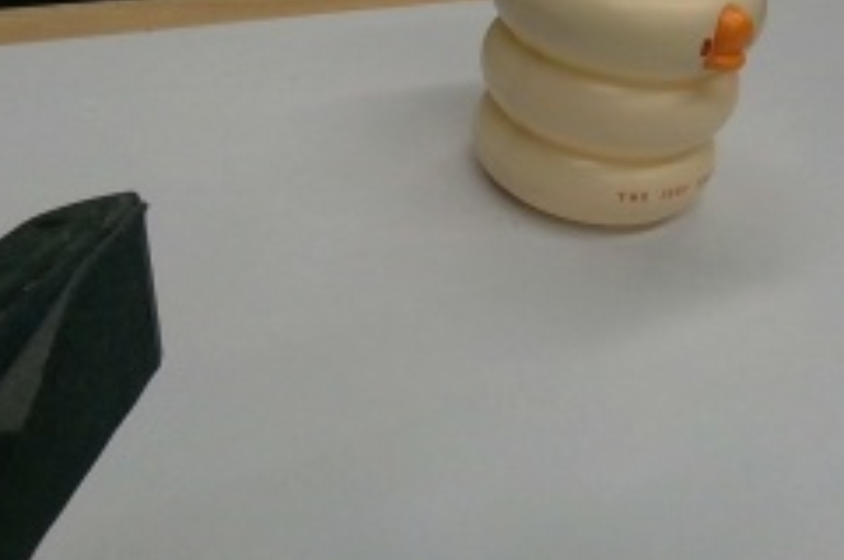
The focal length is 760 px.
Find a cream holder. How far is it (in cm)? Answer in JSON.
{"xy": [628, 1], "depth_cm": 24.8}
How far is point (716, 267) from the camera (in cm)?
29.0
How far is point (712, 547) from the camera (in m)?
0.194
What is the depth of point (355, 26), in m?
0.442
